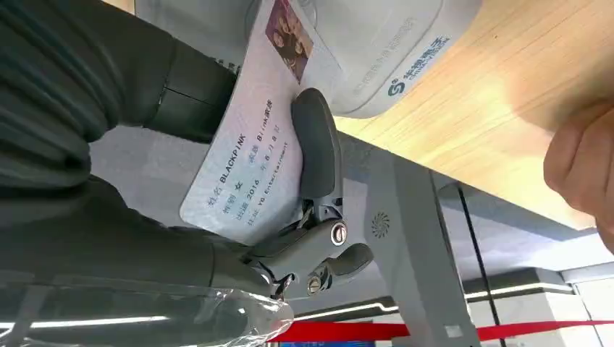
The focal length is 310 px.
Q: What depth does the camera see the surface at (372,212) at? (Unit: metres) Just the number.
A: 1.172
